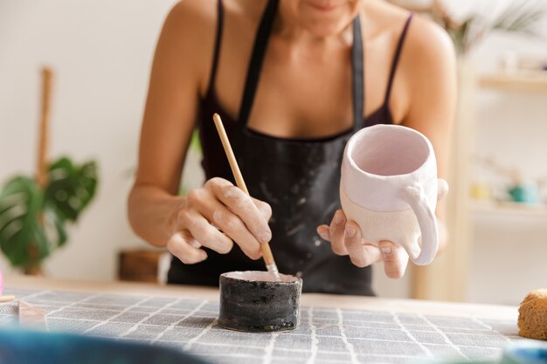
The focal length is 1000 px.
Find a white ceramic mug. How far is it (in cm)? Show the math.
Location: (392, 188)
Edges: (370, 127), (420, 264)
Apparent size = √((420 − 370)² + (264 − 127)²) = 146 px
Real size ≈ 12.7 cm
Depth = focal length × real size ÷ apparent size = 1000 × 12.7 ÷ 146 = 87.0 cm
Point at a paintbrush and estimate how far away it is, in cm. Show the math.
Location: (244, 187)
Edges: (216, 113), (277, 279)
Apparent size = √((277 − 216)² + (279 − 113)²) = 177 px
Real size ≈ 16.6 cm
Depth = focal length × real size ÷ apparent size = 1000 × 16.6 ÷ 177 = 93.8 cm
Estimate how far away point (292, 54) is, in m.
1.247
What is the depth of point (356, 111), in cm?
120.7
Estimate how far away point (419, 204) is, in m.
0.826
